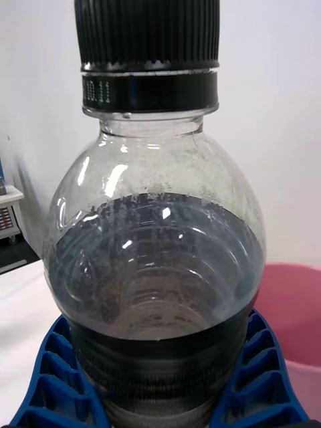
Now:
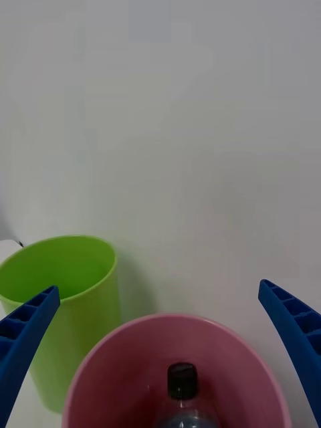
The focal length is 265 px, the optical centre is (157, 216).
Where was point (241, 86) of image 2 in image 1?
out of view
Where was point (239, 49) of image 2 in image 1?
out of view
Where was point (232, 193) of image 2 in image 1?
out of view
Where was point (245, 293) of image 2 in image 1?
out of view
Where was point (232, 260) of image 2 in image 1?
out of view
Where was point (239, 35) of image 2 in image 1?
out of view
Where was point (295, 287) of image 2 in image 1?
out of view
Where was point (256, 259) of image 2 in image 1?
out of view
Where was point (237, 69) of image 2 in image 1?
out of view
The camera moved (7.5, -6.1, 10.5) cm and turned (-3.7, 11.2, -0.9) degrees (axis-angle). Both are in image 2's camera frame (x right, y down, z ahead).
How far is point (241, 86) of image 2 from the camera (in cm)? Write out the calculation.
Match in image 1: out of view, so can't triangulate
Depth by eye ≈ 22.8 cm
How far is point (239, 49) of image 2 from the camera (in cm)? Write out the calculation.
Match in image 1: out of view, so can't triangulate
Depth by eye ≈ 21.9 cm
